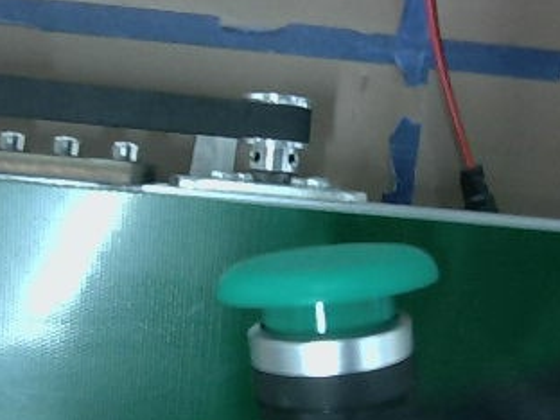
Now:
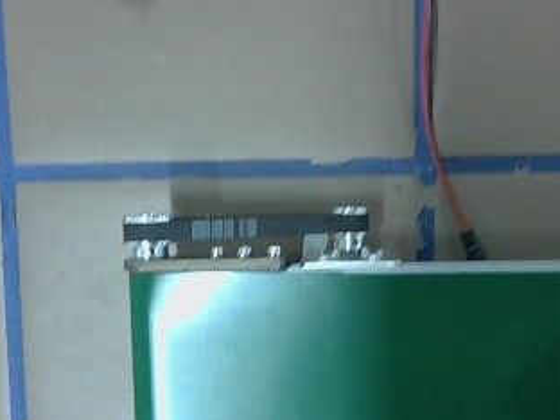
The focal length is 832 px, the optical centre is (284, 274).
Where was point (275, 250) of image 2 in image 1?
[126, 149]
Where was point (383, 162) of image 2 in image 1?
[343, 37]
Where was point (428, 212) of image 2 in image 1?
[409, 131]
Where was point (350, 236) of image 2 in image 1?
[274, 146]
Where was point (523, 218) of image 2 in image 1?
out of view
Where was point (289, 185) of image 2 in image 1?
[178, 59]
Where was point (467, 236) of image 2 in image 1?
[470, 177]
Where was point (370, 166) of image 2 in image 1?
[320, 41]
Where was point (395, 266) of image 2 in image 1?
[353, 202]
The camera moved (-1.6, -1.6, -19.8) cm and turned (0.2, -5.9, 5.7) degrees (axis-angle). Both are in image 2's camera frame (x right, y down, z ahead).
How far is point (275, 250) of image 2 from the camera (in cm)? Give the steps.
Match in image 1: (126, 149)
Lens distortion: small
Corrected for the turn = (126, 149) rotated by (-0.2, 5.9, -5.7) degrees = (202, 166)
Shift in y = 166 - 250 = -84 px
Pixels from centre = 166 - 274 = -108 px
Depth = (focal length * move down - pixels from centre * move ahead) / shift = (832 * (-1.6) - (-108) * (-19.8)) / (-84) = (-1331.2 - 2138.4) / (-84) = -3469.6 / (-84) = 41.3 cm
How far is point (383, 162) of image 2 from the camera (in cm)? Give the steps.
Match in image 1: (343, 37)
Lens distortion: small
Corrected for the turn = (343, 37) rotated by (-0.2, 5.9, -5.7) degrees = (406, 28)
Shift in y = 28 - 162 = -134 px
Pixels from centre = 28 - 274 = -246 px
Depth = (focal length * move down - pixels from centre * move ahead) / shift = (832 * (-1.6) - (-246) * (-19.8)) / (-134) = (-1331.2 - 4870.8) / (-134) = -6202 / (-134) = 46.3 cm
